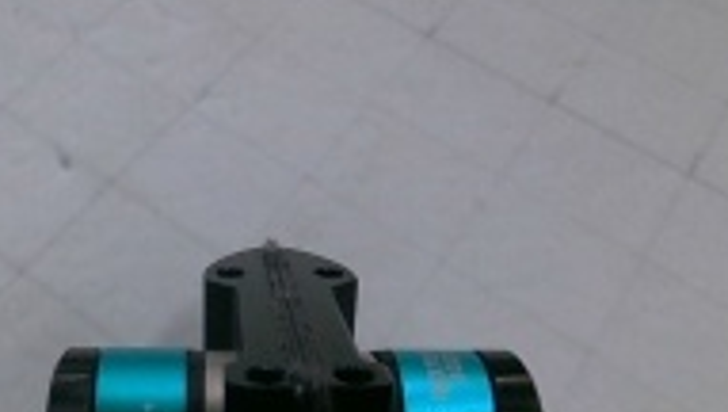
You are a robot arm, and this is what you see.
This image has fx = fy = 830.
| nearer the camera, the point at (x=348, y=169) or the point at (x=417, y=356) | The point at (x=417, y=356). |
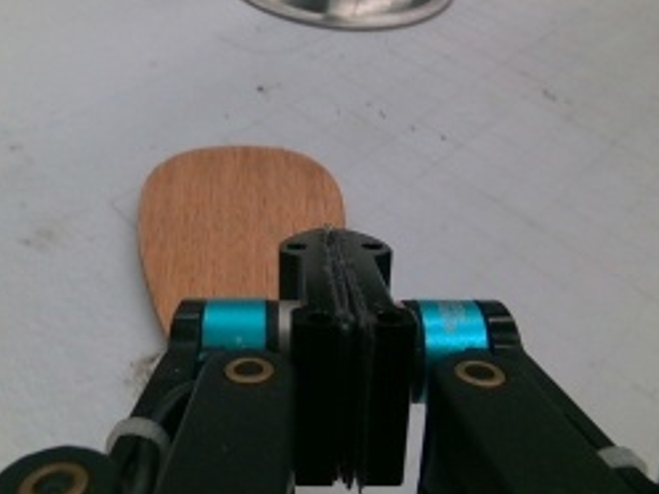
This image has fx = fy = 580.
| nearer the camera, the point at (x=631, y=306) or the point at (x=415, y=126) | The point at (x=631, y=306). |
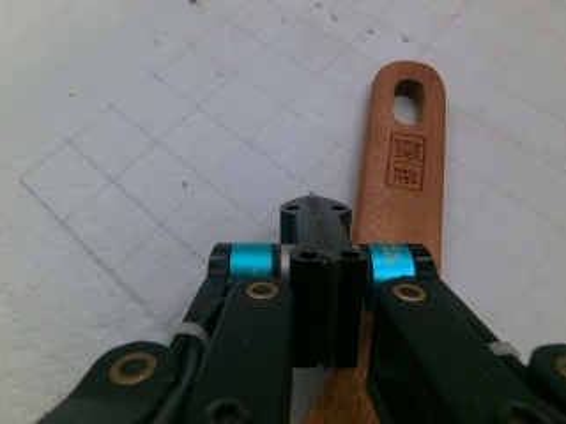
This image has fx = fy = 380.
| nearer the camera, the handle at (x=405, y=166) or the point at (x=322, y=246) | The point at (x=322, y=246). |
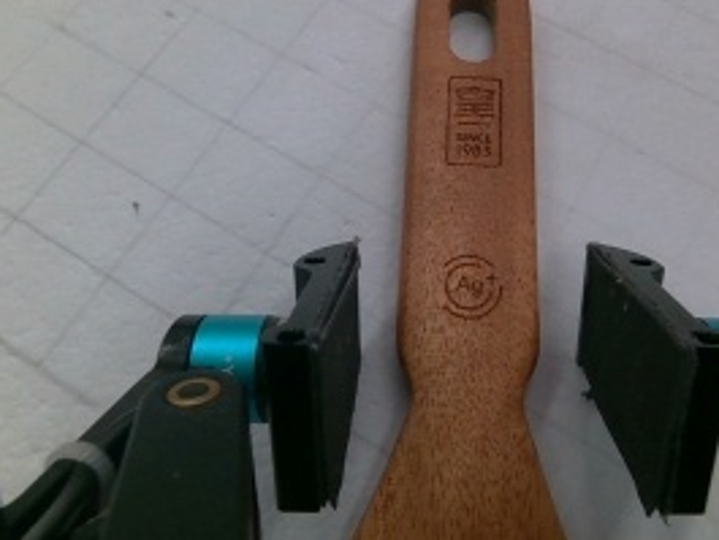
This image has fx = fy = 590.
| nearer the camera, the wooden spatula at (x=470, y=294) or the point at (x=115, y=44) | The wooden spatula at (x=470, y=294). |
